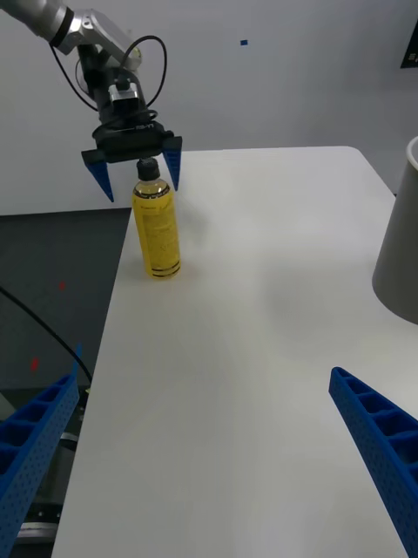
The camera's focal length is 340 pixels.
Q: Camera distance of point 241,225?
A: Depth: 64.1 cm.
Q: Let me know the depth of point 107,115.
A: About 44.2 cm.
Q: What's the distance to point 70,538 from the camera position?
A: Roughly 30.5 cm.
